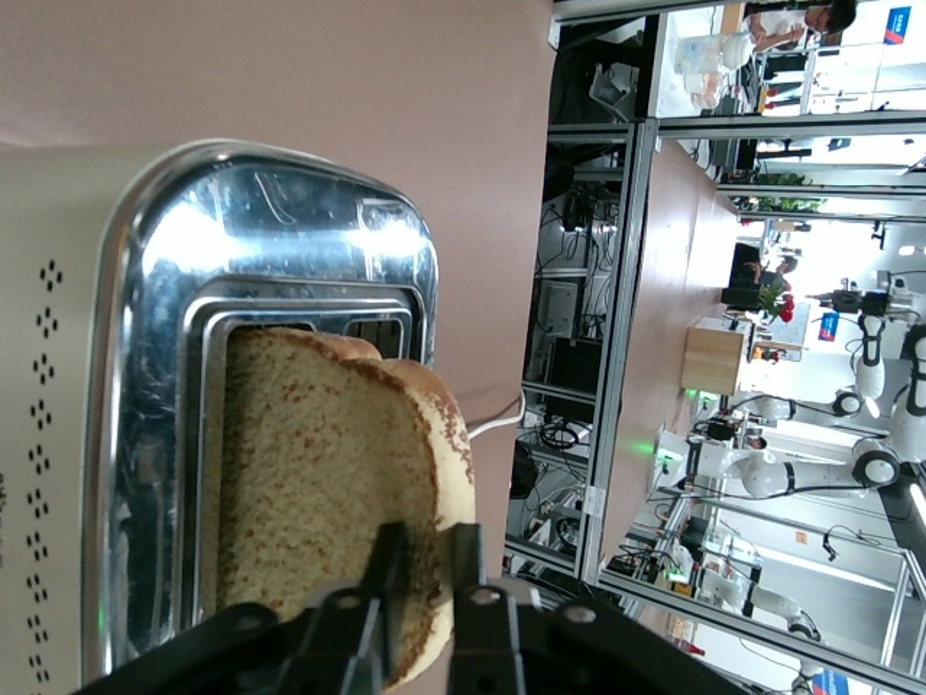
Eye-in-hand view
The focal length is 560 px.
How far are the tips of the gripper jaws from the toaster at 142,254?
Around 11 centimetres.

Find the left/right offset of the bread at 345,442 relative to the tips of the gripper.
Left by 2 centimetres.

